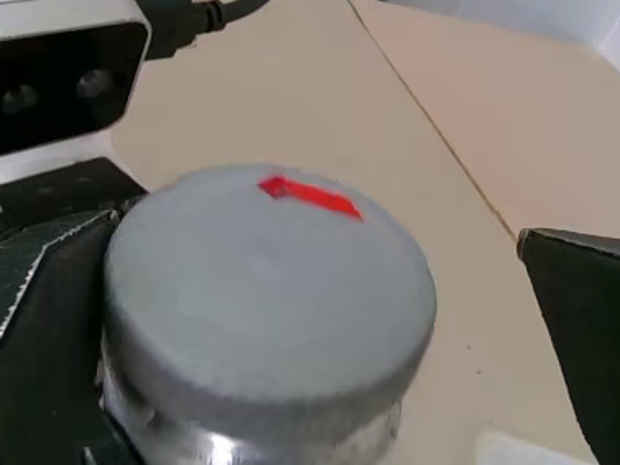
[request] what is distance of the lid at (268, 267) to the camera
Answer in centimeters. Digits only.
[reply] 8.8
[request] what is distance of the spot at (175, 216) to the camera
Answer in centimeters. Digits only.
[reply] 9.3
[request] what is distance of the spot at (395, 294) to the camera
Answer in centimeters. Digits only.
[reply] 9.6
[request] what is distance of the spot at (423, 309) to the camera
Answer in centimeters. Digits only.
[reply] 9.6
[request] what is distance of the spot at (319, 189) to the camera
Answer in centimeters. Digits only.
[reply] 11.1
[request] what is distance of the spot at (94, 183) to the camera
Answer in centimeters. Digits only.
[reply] 16.9
